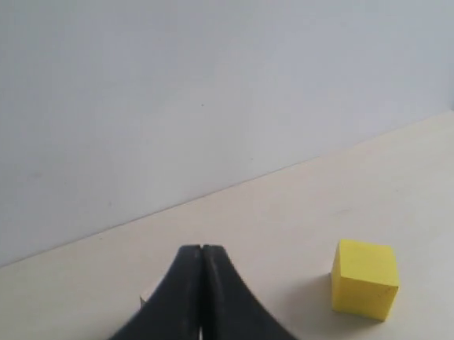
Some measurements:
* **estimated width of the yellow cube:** 7.5 centimeters
